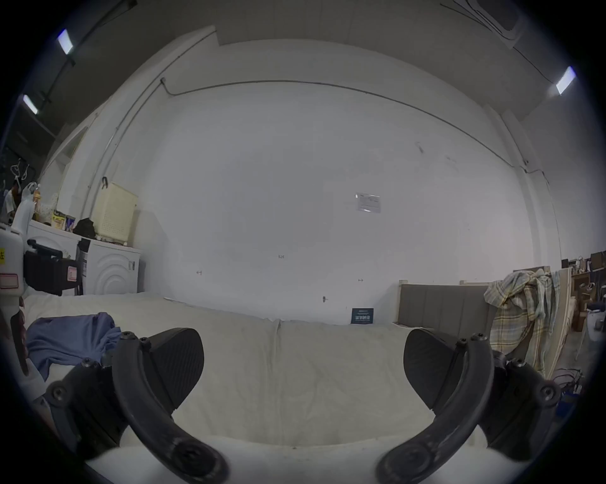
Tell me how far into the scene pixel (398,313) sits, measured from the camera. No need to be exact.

115 cm.

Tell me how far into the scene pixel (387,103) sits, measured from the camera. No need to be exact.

171 cm.

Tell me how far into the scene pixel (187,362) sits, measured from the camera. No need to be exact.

6 cm.

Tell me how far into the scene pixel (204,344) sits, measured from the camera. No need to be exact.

56 cm.

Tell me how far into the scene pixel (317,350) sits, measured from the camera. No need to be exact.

68 cm.

